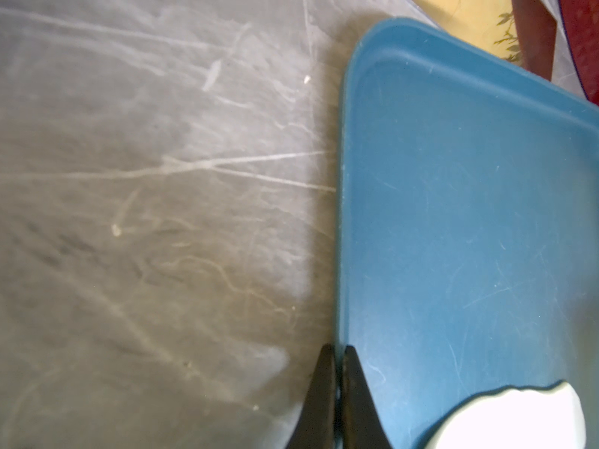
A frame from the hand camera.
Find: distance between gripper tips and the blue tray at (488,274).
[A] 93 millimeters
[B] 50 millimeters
A
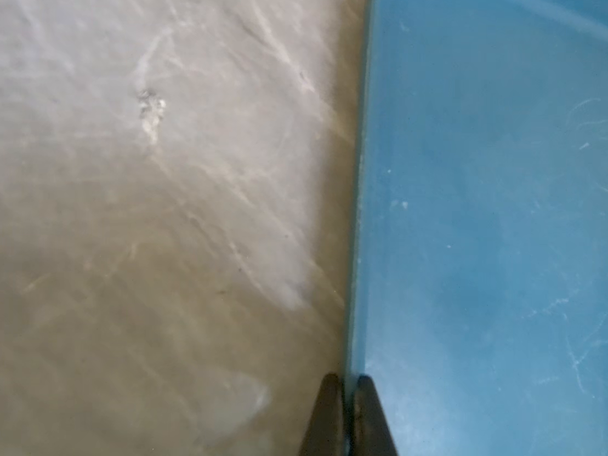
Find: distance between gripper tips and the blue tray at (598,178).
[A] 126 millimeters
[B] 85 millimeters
A
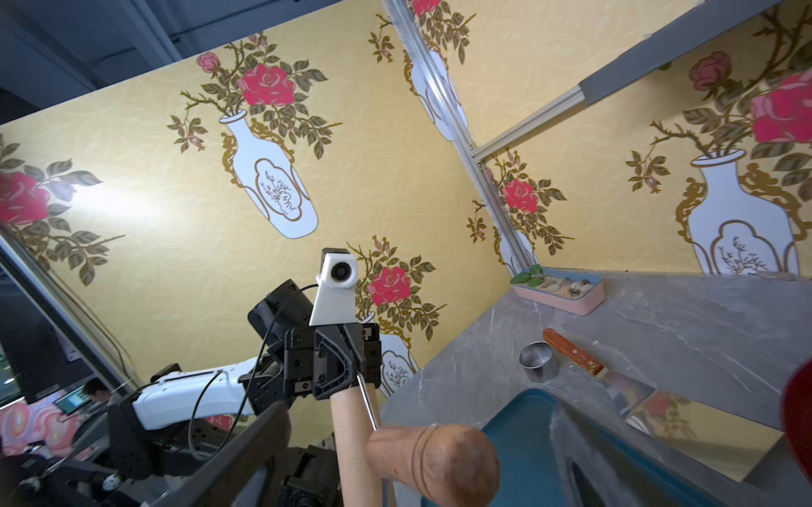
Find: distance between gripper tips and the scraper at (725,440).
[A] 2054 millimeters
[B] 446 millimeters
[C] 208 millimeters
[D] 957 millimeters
B
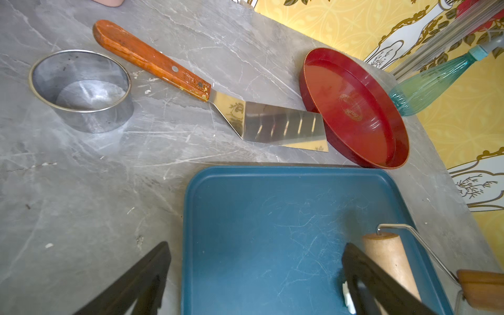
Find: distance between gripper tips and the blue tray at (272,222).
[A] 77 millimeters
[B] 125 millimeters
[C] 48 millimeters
B
